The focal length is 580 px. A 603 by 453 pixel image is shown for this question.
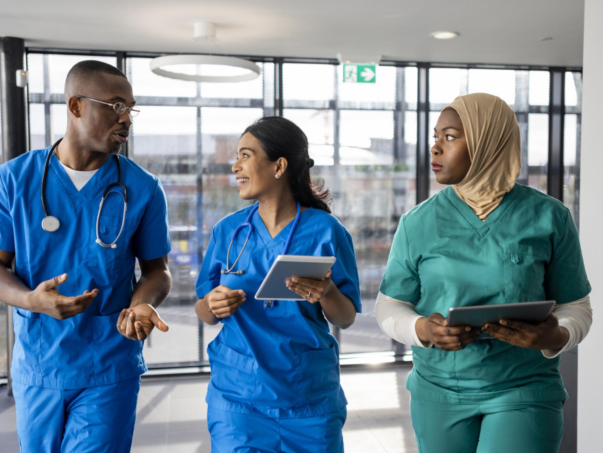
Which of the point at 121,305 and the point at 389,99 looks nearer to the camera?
the point at 121,305

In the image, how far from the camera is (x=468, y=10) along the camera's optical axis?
146 inches

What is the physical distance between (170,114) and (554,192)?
3653 mm

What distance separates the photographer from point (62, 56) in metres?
4.81

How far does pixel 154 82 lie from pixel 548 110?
3.64 metres

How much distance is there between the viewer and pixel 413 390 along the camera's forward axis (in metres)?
1.64

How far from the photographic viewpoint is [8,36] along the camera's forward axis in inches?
168

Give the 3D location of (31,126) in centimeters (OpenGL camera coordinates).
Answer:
(-223, 82, -484)

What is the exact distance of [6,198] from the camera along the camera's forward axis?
1838 millimetres

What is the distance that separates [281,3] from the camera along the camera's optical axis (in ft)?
11.6

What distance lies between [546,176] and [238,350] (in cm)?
464

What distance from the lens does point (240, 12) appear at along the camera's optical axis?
147 inches

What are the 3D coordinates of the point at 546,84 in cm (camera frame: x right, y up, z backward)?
(231, 133, -546)

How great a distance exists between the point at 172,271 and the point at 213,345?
342 centimetres

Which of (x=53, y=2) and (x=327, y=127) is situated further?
(x=327, y=127)

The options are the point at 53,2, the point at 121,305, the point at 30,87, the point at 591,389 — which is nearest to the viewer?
the point at 121,305

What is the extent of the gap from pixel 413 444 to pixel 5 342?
3.39 meters

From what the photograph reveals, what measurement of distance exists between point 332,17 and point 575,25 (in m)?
1.72

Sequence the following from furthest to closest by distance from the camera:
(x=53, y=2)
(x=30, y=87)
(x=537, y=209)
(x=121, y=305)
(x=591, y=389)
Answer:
(x=30, y=87)
(x=53, y=2)
(x=591, y=389)
(x=121, y=305)
(x=537, y=209)

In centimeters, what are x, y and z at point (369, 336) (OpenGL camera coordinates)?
(63, -102, -542)

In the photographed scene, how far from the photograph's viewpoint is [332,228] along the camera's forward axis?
1.85 m

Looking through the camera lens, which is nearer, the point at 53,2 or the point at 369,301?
the point at 53,2

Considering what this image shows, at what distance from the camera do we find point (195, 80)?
4.15 meters
